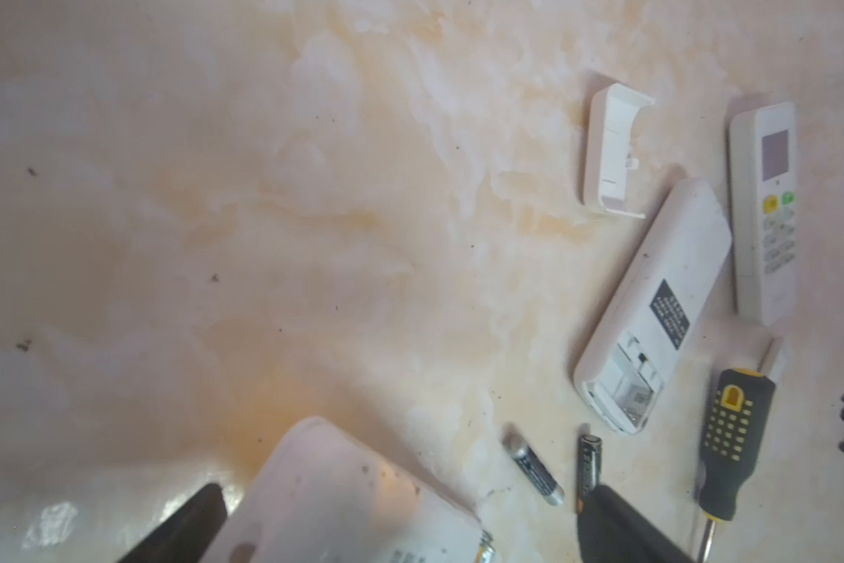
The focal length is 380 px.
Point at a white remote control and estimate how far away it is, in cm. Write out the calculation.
Location: (760, 130)
Edge pixels: (762, 108), (768, 325)
Span in pixels = √((768 - 762)² + (325 - 108)²) = 217 px
Actual span ≈ 13.0 cm
Distance from the camera = focal length · actual span / span in pixels = 380 · 13.0 / 217 = 22.8 cm
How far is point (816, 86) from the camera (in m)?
0.293
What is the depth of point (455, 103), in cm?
14.8
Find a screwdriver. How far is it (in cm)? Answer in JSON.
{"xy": [738, 410], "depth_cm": 23.7}
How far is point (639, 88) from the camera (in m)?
0.198
